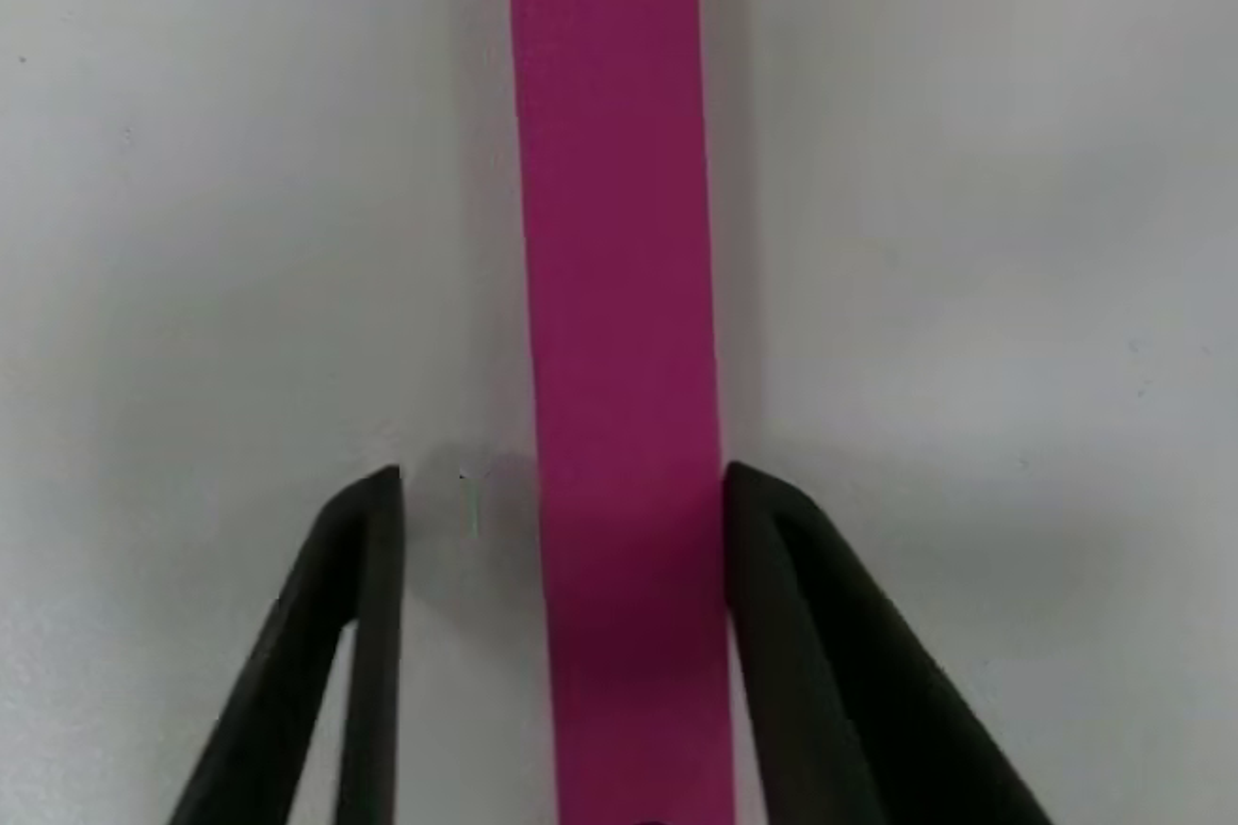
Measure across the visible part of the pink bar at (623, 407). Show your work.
True size ~ 1.7 cm
Edge pixels: (533, 412), (717, 402)
Size in the image = sqrt((717 - 533)**2 + (412 - 402)**2) = 184 px
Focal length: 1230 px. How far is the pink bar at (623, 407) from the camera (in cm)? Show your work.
Depth = focal length * true size / size in the image = 1230 * 1.7 / 184 = 11.4 cm
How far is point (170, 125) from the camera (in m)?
0.124
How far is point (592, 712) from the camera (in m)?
0.121
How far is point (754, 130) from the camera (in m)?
0.123
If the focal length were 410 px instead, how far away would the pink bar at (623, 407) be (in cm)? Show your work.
Depth = focal length * true size / size in the image = 410 * 1.7 / 184 = 3.8 cm
